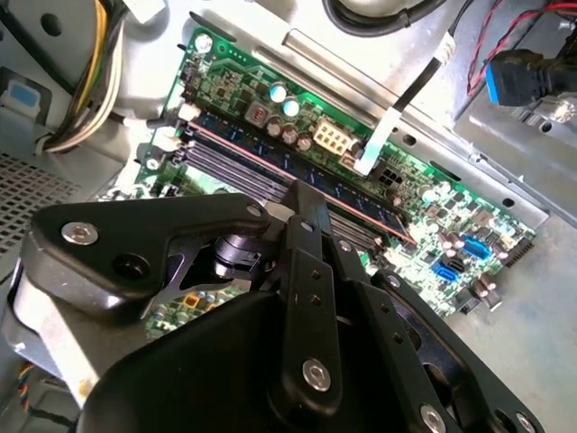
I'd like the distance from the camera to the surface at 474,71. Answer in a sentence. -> It's roughly 197 mm from the lens.
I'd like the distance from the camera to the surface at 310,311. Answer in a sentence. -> It's roughly 78 mm from the lens.
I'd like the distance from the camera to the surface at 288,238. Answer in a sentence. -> It's roughly 112 mm from the lens.
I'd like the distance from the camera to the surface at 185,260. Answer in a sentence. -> It's roughly 95 mm from the lens.
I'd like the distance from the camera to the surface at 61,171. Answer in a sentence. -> It's roughly 181 mm from the lens.
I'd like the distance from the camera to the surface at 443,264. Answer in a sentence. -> It's roughly 240 mm from the lens.
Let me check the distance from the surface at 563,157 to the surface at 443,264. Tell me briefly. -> About 119 mm, straight-line.
